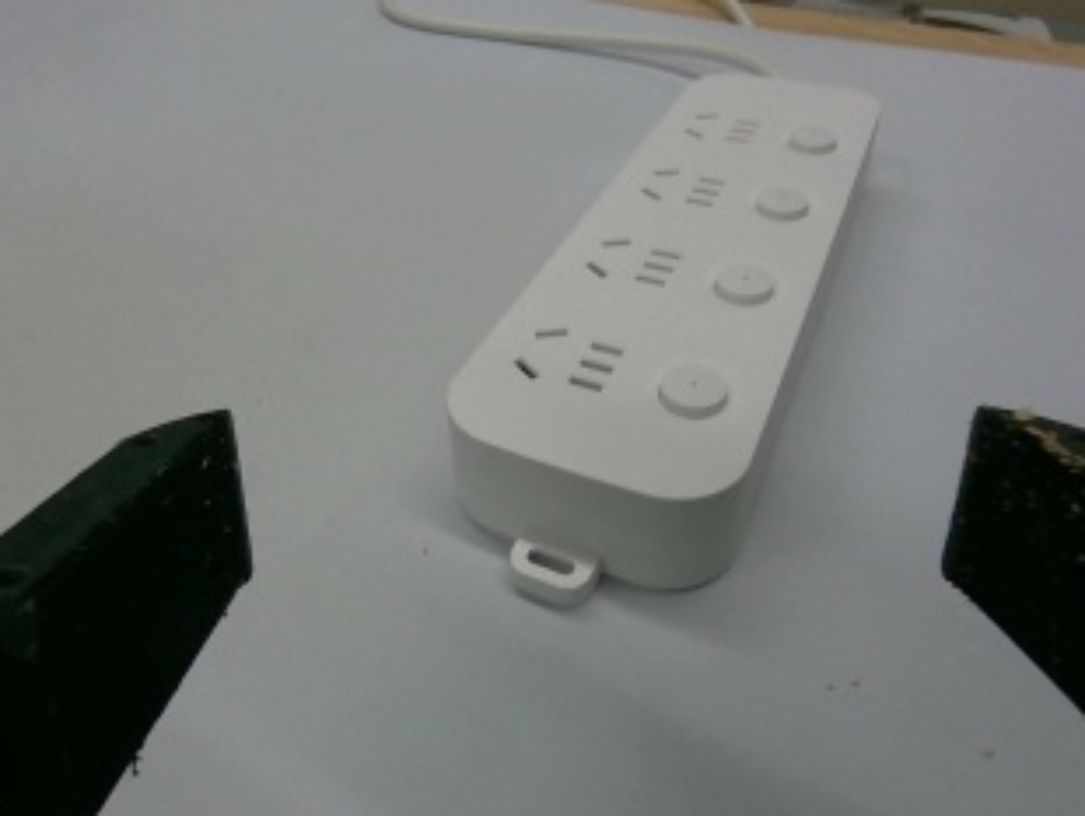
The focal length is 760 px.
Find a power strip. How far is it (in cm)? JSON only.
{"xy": [621, 386], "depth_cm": 16.8}
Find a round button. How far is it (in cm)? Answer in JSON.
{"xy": [691, 386], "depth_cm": 16.3}
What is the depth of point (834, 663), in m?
0.150
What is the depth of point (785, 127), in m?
0.249
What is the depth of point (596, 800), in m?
0.134
